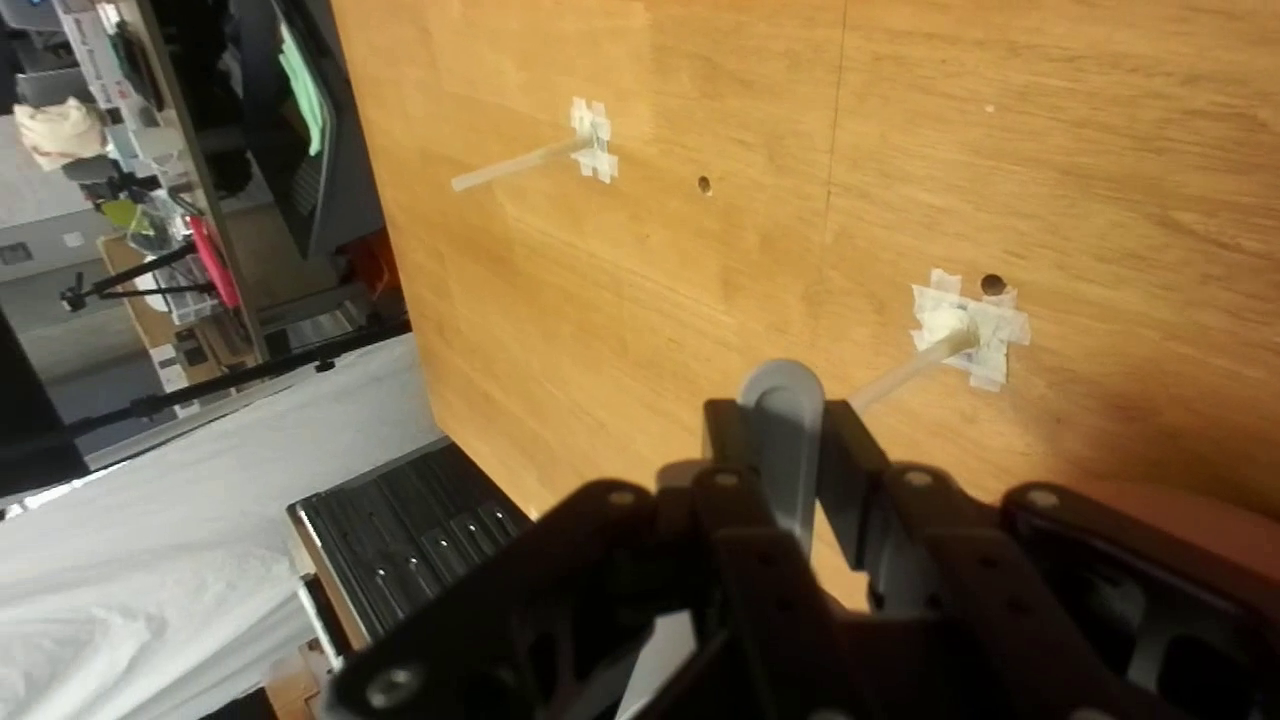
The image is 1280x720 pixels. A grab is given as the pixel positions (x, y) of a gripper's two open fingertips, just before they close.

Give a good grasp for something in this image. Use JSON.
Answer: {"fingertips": [[899, 333], [937, 391]]}

